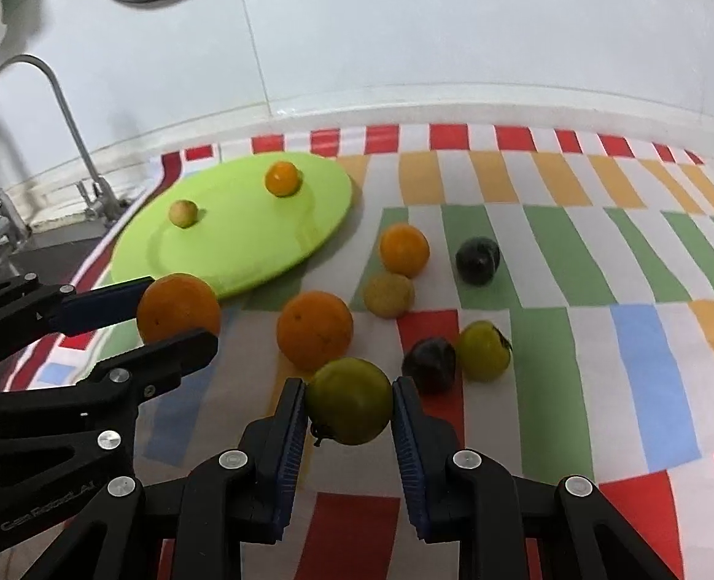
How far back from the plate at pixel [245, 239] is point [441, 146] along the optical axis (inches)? around 3.3 inches
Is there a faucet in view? Yes, there is a metal faucet on the left.
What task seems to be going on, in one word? Sorting
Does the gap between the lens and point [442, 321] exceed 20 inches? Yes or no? no
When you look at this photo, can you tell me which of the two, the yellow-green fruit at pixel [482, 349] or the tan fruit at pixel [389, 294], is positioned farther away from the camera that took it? the tan fruit
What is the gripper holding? The gripper in front is holding a round green fruit.
